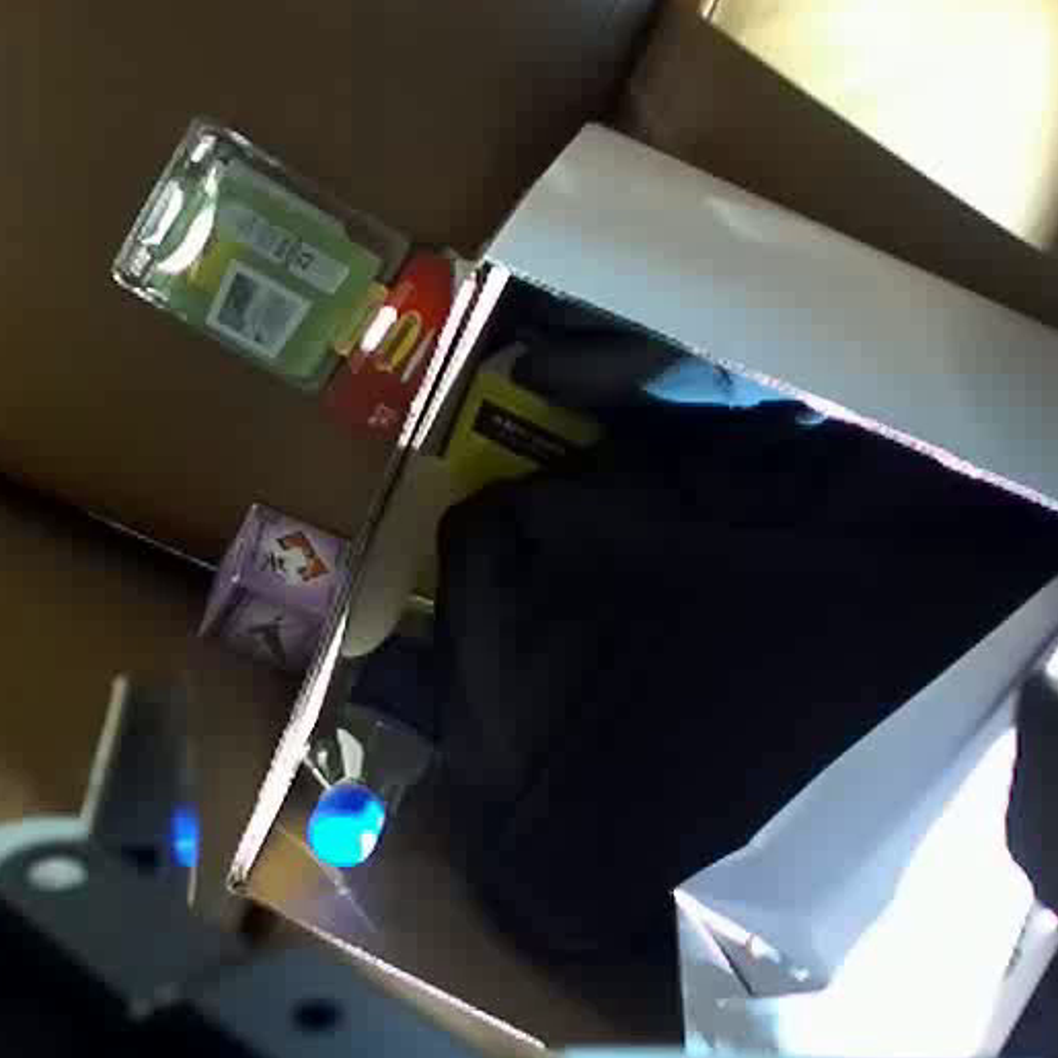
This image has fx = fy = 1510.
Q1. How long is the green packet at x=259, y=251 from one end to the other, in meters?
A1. close to 0.125 meters

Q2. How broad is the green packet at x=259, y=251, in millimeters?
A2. About 88 millimeters, judging by the image.

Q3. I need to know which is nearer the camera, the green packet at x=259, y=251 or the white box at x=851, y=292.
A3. Closer: the white box

